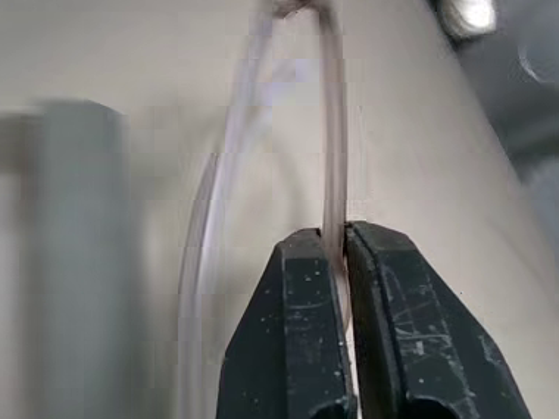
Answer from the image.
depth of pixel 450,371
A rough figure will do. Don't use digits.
Seven centimetres.
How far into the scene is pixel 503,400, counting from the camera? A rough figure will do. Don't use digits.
Six centimetres.
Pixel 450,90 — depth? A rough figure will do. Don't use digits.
Seventeen centimetres.
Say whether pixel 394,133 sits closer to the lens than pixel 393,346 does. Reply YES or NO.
NO.
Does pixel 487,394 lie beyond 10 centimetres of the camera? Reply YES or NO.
NO.
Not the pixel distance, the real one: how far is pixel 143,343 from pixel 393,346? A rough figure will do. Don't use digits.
Eight centimetres.
